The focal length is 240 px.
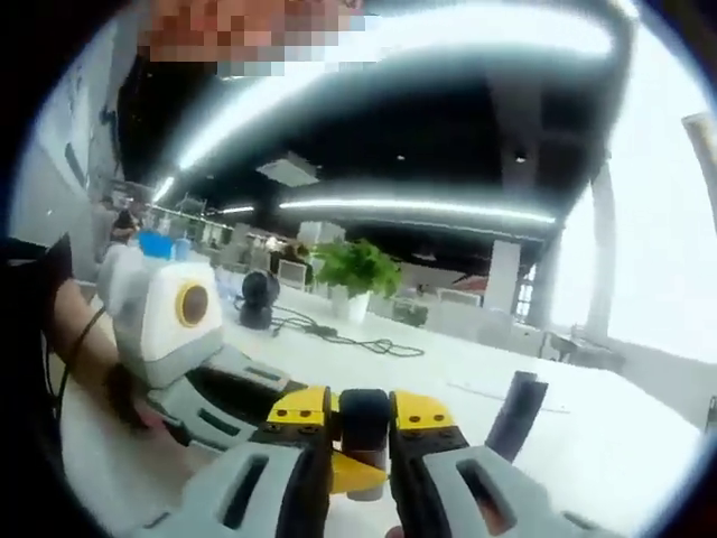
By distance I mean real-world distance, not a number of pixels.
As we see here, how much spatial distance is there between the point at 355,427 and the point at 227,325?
1.611 feet

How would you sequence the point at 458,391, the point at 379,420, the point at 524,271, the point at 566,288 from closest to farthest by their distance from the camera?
the point at 379,420 < the point at 458,391 < the point at 566,288 < the point at 524,271

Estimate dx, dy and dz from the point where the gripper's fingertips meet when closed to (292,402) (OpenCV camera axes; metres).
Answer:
(-0.043, -0.003, -0.044)

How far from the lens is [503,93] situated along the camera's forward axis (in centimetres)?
136.8

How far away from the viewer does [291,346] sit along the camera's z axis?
46.4 cm

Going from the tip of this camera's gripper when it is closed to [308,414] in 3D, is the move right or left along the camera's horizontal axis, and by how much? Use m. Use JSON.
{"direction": "left", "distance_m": 0.035}

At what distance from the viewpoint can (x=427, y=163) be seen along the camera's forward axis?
2852 mm

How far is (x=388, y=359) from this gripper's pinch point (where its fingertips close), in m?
0.435

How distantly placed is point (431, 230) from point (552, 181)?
2929mm

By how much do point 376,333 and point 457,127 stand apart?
236.3 cm

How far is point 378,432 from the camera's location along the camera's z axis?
90 millimetres

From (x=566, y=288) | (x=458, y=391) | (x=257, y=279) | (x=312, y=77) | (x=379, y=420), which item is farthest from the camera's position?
(x=566, y=288)

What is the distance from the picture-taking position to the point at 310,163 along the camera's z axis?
11.147ft

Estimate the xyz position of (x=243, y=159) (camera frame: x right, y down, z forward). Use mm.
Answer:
(-2191, -2011, 3346)

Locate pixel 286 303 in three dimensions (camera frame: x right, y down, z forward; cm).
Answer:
(-34.6, 11.5, 93.7)

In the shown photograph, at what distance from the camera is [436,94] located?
1.689m

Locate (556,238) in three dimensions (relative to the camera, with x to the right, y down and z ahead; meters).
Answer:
(3.502, -0.699, 3.410)

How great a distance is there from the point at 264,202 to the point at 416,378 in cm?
543.9

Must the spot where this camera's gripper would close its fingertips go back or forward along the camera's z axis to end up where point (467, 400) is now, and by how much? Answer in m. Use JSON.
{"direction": "forward", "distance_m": 0.230}

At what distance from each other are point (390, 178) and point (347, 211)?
151.2 centimetres

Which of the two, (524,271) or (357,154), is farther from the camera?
(524,271)

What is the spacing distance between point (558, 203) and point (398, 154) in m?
2.520

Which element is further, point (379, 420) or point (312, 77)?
point (312, 77)

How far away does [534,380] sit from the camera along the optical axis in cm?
13.5

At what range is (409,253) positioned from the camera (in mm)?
5059

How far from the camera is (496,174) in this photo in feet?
8.503

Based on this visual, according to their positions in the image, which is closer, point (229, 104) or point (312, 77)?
point (312, 77)
